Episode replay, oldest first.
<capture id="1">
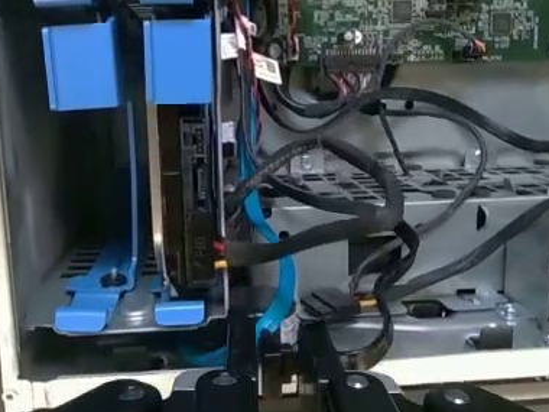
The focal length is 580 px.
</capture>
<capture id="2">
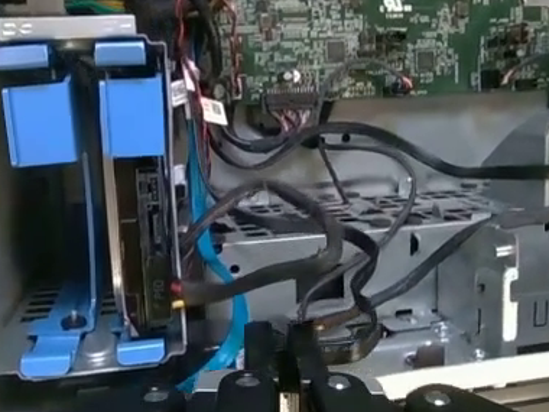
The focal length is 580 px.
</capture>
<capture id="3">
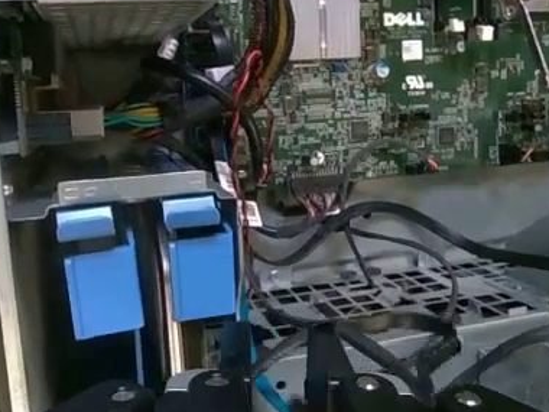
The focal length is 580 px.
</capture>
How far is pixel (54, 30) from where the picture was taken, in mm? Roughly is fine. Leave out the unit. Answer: 185
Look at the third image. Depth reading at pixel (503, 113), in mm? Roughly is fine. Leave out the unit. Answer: 368
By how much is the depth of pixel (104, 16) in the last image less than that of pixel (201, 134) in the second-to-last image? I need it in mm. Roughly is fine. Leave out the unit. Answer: 97
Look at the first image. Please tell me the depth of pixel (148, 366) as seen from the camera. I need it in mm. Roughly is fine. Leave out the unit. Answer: 187
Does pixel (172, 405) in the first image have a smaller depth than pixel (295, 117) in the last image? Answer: Yep.
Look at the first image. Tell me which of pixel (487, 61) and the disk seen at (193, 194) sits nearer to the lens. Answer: disk seen at (193, 194)
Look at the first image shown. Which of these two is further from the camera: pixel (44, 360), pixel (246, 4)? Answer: pixel (246, 4)
